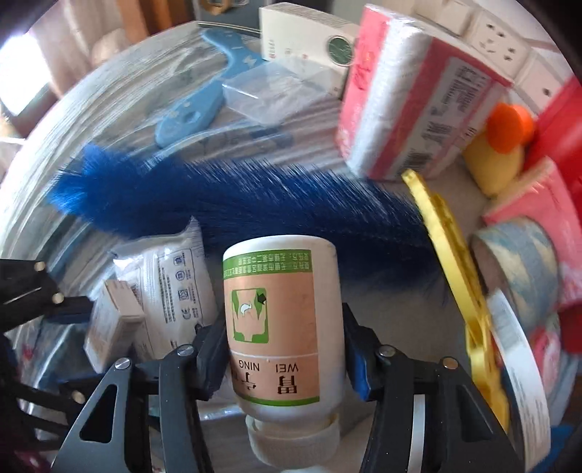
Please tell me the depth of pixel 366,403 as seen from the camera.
About 10.5 cm.

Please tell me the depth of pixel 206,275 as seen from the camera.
About 11.4 cm.

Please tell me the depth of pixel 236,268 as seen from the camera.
About 8.6 cm.

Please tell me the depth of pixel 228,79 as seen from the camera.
About 17.7 cm.

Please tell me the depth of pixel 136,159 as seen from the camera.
About 13.7 cm.

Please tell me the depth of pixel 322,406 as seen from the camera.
About 7.0 cm.

